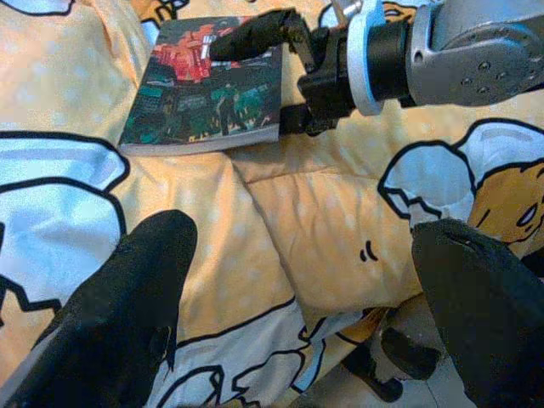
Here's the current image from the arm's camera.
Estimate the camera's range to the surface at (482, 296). 71 millimetres
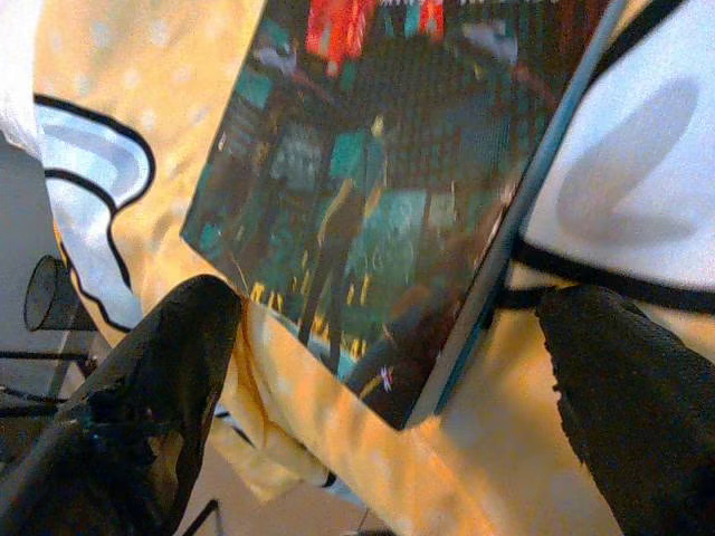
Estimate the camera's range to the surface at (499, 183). 106 millimetres
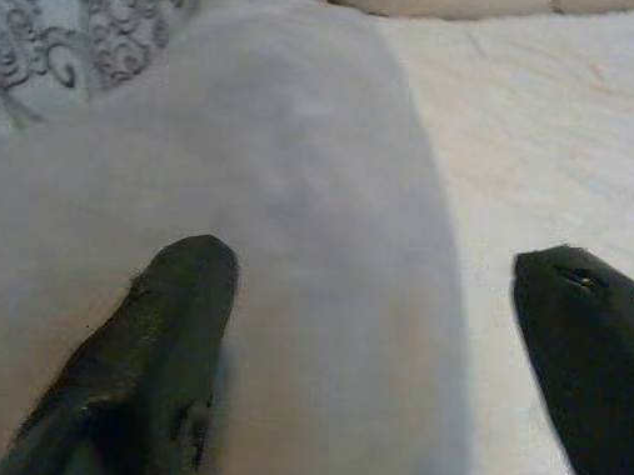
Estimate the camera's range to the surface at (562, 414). 81 millimetres
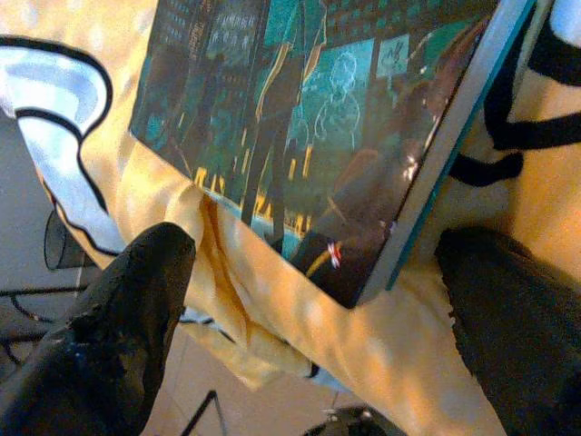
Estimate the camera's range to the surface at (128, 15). 161 millimetres
